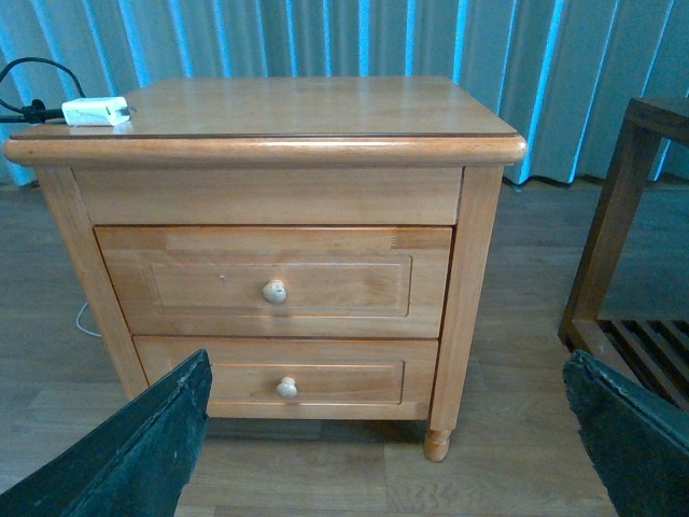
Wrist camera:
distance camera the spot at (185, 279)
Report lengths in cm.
46.8 centimeters
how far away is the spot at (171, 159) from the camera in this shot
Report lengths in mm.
387 millimeters
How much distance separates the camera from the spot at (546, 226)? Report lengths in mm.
1237 millimeters
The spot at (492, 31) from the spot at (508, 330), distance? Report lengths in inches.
35.8 inches
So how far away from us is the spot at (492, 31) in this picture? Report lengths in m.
1.251 meters
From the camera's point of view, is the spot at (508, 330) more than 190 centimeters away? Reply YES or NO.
NO
